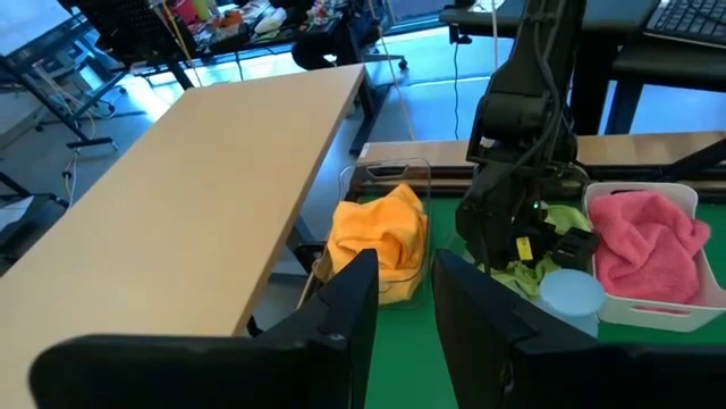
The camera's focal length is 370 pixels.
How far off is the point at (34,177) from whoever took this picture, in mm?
Roughly 3326 millimeters from the viewpoint.
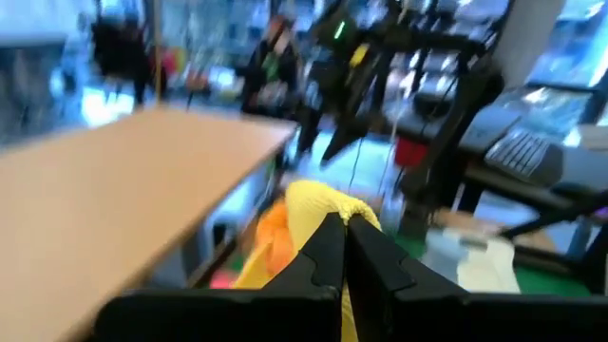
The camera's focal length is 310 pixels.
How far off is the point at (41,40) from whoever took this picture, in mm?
Roughly 3262 millimeters from the viewpoint.
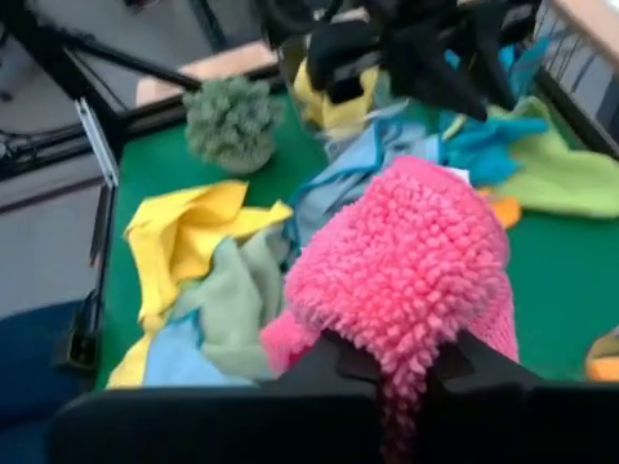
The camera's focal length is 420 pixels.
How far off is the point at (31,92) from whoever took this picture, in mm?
Roughly 3113 millimeters from the viewpoint.
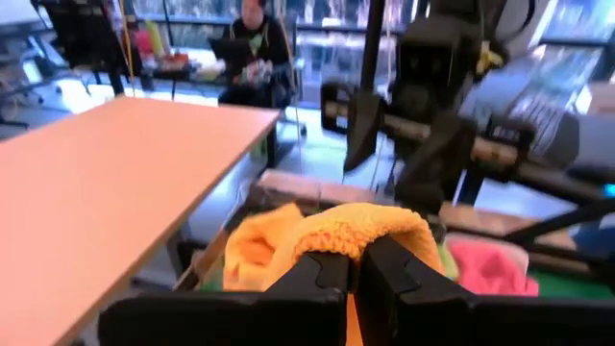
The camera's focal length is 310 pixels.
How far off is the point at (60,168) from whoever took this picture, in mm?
Roughly 835 millimeters from the viewpoint.
